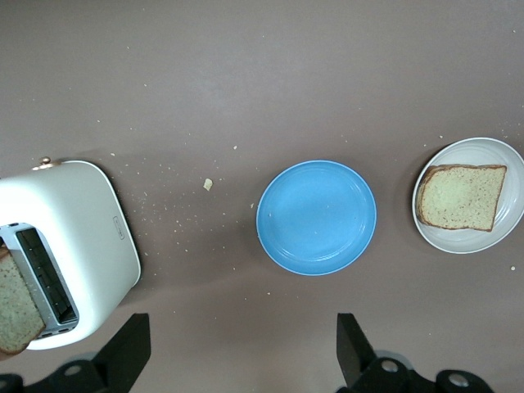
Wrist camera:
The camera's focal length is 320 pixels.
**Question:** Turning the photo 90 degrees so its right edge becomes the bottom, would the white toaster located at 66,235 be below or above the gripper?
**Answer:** Above.

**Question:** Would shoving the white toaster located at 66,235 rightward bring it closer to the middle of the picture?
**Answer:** Yes.

